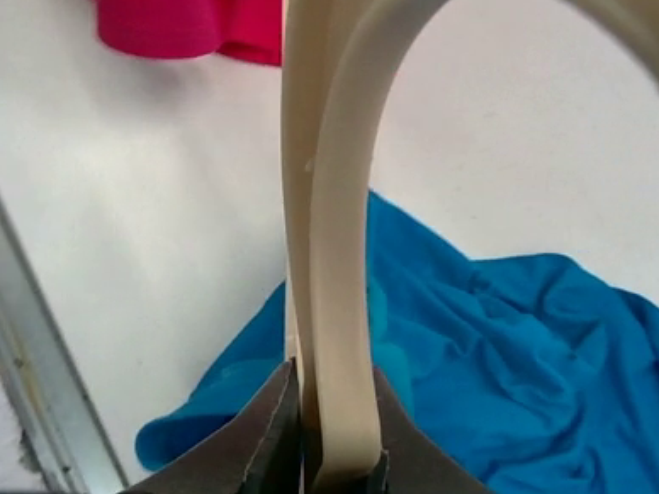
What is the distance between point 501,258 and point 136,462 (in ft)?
0.922

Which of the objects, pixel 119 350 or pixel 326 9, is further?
pixel 119 350

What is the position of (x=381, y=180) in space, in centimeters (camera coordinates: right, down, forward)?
(3.8, -4.8, 49.6)

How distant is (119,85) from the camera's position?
507 millimetres

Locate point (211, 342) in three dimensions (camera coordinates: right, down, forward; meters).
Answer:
(-0.078, 0.064, 0.441)

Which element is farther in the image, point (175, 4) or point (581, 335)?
point (581, 335)

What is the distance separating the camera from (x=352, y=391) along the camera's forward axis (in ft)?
0.382

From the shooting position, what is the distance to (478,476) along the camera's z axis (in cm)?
41.5

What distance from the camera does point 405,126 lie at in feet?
1.689

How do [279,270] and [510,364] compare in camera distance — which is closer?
[510,364]

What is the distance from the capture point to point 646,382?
17.45 inches

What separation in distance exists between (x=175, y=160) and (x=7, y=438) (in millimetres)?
216

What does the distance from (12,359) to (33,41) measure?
0.787 ft

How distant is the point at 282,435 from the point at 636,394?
404 mm

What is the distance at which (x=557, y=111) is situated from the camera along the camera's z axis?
533mm

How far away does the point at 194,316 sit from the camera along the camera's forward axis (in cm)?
44.7

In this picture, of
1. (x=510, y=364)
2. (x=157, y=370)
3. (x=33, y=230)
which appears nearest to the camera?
(x=510, y=364)

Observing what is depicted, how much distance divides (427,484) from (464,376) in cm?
34.7

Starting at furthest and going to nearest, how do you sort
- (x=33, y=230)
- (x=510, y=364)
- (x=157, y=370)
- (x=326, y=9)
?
(x=33, y=230)
(x=157, y=370)
(x=510, y=364)
(x=326, y=9)

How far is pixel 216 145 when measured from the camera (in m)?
0.496

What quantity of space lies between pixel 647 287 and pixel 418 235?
18.4cm

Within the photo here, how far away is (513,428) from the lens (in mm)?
409

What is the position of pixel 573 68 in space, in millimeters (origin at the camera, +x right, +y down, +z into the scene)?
(200, -146, 549)
